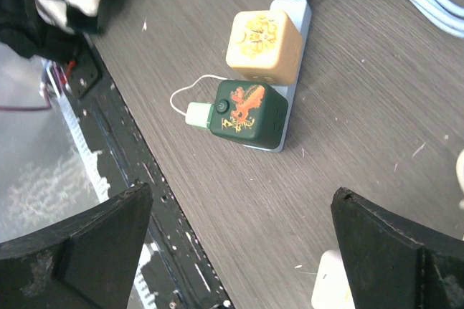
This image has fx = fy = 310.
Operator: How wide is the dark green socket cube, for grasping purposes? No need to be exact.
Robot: 74 millimetres.
